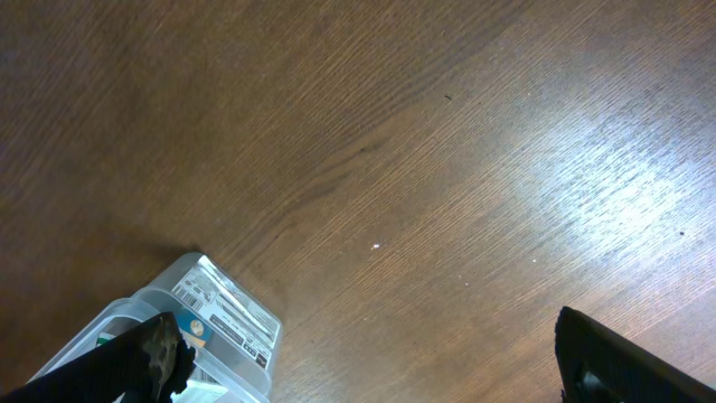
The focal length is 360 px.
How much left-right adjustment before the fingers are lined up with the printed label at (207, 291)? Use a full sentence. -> Compared with the fingertips, the printed label at (207, 291) sits off to the side by 0.11 meters left.
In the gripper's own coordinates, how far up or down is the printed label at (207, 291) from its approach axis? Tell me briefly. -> The gripper should go 0.11 meters down.
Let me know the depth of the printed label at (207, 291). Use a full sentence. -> The image puts the printed label at (207, 291) at a depth of 0.28 meters.
